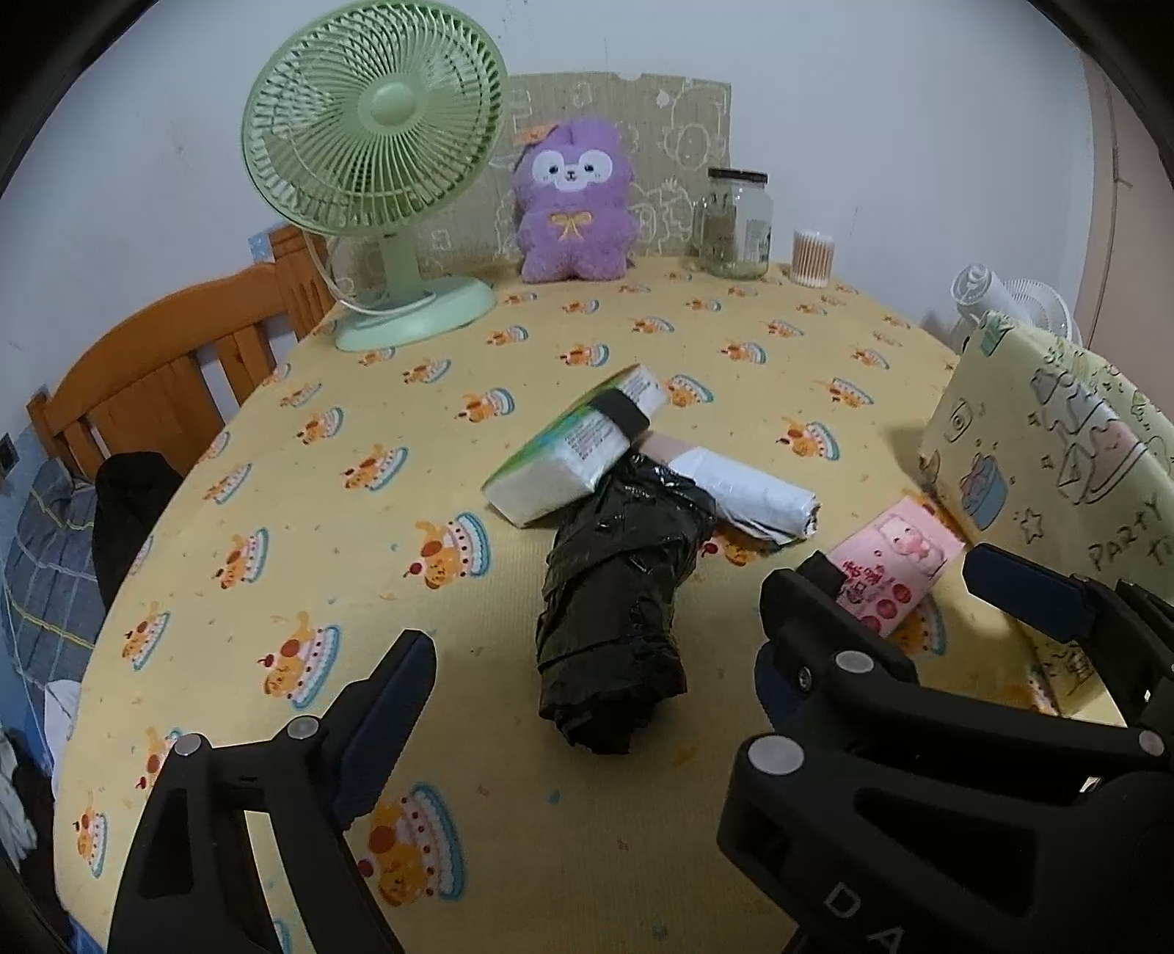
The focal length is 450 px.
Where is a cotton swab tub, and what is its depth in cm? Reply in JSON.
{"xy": [811, 257], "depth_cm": 46.1}
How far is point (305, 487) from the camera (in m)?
0.218
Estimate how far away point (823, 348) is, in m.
0.324
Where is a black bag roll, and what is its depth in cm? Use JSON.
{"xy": [616, 595], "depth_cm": 12.5}
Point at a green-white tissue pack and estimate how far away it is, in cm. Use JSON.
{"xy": [579, 456], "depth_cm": 15.3}
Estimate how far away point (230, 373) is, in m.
0.531
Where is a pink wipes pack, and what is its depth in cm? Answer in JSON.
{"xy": [894, 573], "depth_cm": 14.7}
